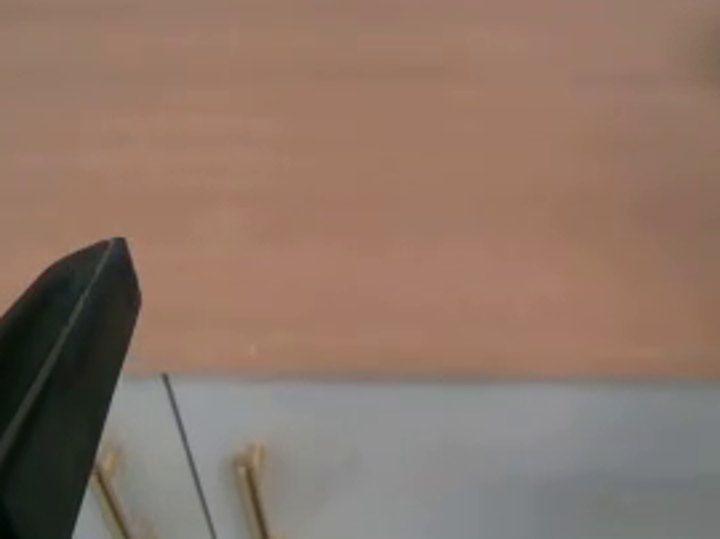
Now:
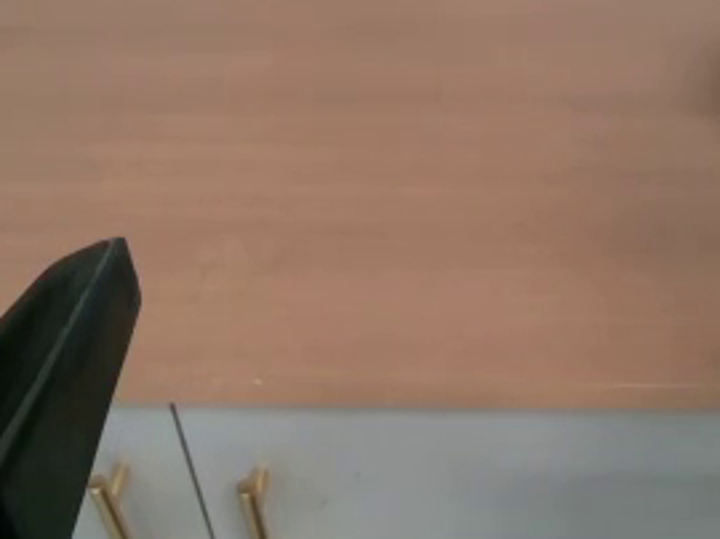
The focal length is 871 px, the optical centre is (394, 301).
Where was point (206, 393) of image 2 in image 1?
[200, 363]
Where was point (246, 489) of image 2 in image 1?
[242, 465]
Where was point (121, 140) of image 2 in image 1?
[115, 114]
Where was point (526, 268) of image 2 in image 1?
[529, 239]
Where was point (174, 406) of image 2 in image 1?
[167, 377]
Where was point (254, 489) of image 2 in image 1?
[250, 466]
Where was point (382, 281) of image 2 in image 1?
[381, 252]
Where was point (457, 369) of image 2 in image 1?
[457, 339]
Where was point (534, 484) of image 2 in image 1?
[537, 461]
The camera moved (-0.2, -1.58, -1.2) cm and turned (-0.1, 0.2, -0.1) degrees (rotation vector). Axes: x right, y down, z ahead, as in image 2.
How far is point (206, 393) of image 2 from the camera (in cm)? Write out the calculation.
Same point in image 1: (200, 363)
Lens distortion: small
With the camera's turn undone = (200, 363) rotated by (0.1, -0.2, 0.1) degrees = (197, 361)
Parallax in y = 361 − 393 = -32 px
Pixels from centre = 361 − 301 = 60 px
Depth = (focal length × move down − pixels from centre × move ahead) ÷ parallax = (871 × (-1.58) − 60 × (-1.2)) ÷ (-32) = (-1376.18 − (-72)) ÷ (-32) = -1304.18 ÷ (-32) = 40.8 cm
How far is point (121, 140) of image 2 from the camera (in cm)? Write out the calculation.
Same point in image 1: (115, 114)
Lens distortion: small
With the camera's turn undone = (115, 114) rotated by (0.1, -0.2, 0.1) degrees = (112, 112)
Parallax in y = 112 − 140 = -28 px
Pixels from centre = 112 − 301 = -189 px
Depth = (focal length × move down − pixels from centre × move ahead) ÷ parallax = (871 × (-1.58) − (-189) × (-1.2)) ÷ (-28) = (-1376.18 − 226.8) ÷ (-28) = -1602.98 ÷ (-28) = 57.2 cm
